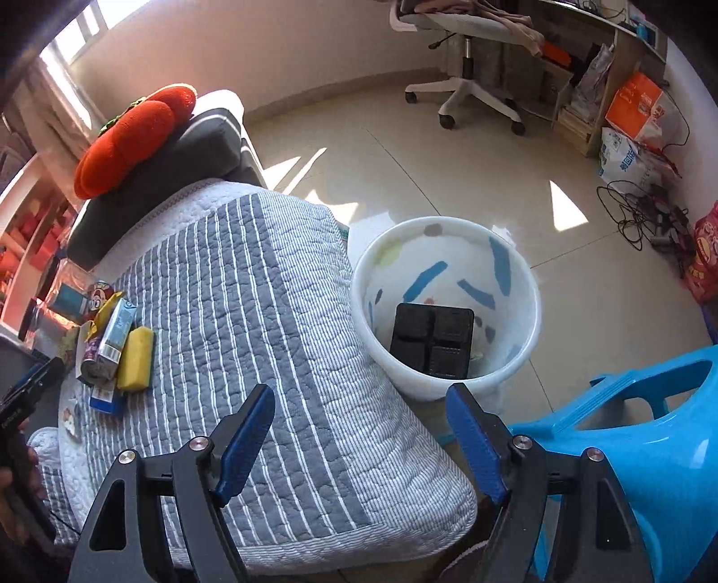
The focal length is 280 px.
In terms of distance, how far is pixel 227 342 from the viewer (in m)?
0.300

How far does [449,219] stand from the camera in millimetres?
281

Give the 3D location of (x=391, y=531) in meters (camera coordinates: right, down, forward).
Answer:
(0.029, 0.201, 0.197)

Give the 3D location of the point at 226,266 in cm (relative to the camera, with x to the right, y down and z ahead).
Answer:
(-18.6, -6.8, 35.0)

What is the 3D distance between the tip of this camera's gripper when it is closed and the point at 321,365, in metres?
0.143

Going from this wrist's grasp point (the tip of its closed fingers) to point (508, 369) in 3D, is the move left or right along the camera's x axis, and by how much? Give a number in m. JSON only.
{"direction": "right", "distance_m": 0.122}

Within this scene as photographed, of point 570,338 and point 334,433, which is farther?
point 570,338

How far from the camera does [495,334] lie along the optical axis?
1.068ft

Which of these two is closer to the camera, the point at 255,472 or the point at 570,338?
the point at 255,472

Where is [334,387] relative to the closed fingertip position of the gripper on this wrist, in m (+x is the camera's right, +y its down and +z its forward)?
(-0.026, 0.032, 0.127)

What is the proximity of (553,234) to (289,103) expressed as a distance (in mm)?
1409

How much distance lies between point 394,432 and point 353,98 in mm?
1519

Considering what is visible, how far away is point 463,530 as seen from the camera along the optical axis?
0.738ft

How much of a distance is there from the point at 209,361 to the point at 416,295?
0.285 metres

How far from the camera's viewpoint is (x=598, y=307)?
506 millimetres

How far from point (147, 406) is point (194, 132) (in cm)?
52.1

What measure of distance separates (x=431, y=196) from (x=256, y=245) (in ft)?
1.829

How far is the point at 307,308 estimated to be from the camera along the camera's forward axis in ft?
0.980

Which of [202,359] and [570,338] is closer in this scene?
[202,359]

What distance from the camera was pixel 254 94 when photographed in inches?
40.94

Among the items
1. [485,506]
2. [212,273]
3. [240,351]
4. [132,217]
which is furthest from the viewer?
[132,217]

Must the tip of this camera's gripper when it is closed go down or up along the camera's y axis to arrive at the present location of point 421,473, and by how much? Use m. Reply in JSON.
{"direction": "down", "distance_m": 0.116}

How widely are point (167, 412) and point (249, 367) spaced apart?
0.455 ft

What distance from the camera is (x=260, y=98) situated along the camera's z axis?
1.077 meters

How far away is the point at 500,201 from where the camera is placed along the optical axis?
2.241ft

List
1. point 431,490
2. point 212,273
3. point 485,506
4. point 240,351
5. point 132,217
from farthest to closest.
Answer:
point 132,217 → point 485,506 → point 212,273 → point 240,351 → point 431,490

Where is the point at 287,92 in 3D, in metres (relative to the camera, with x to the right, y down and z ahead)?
(-0.395, -1.200, 1.094)
